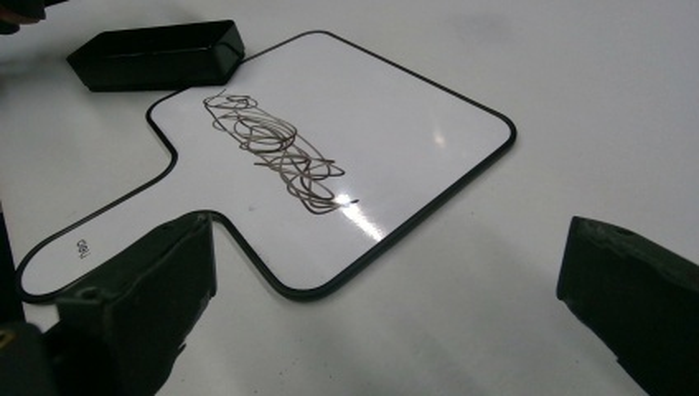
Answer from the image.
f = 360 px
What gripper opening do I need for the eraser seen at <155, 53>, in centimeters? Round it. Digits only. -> 5
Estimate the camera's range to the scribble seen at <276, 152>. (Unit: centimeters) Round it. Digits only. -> 21
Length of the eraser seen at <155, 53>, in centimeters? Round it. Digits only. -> 13
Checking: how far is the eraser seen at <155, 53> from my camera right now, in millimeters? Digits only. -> 255
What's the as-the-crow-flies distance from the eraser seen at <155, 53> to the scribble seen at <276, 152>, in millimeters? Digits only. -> 130
